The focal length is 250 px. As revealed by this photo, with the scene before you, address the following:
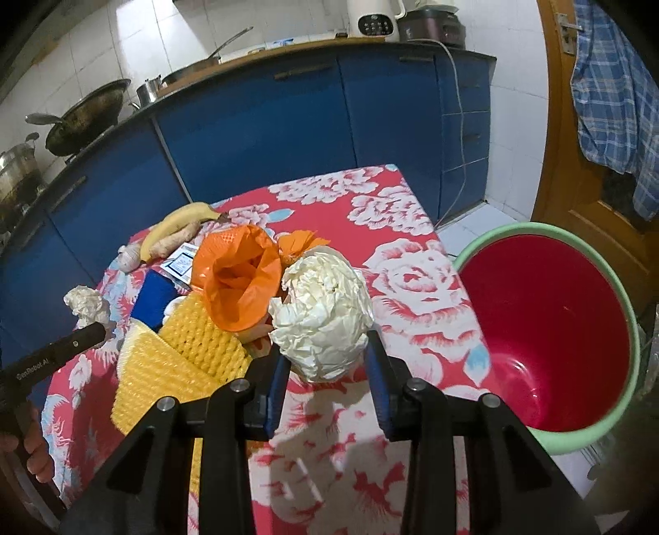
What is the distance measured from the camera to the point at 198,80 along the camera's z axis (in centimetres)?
36.2

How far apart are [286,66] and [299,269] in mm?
588

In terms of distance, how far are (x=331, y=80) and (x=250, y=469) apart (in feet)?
2.40

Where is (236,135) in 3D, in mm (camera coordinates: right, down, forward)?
(-214, -322, 501)

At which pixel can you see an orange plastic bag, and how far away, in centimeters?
(234, 280), 16.4 centimeters

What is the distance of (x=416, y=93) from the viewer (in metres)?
0.62

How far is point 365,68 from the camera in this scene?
516mm

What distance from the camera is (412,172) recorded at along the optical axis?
80.6 centimetres

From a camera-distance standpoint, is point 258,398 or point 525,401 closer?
point 258,398

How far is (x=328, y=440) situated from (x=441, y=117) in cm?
97.4

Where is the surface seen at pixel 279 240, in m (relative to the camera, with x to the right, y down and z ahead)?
(-0.051, -0.033, 0.258)

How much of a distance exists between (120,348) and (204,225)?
0.744 ft

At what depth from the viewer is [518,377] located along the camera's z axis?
30.2 centimetres

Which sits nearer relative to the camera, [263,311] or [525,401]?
[263,311]

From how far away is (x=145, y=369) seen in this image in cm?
10.7

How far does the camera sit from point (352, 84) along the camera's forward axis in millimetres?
537

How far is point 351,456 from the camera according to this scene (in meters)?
0.12

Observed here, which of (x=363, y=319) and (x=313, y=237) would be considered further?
(x=313, y=237)
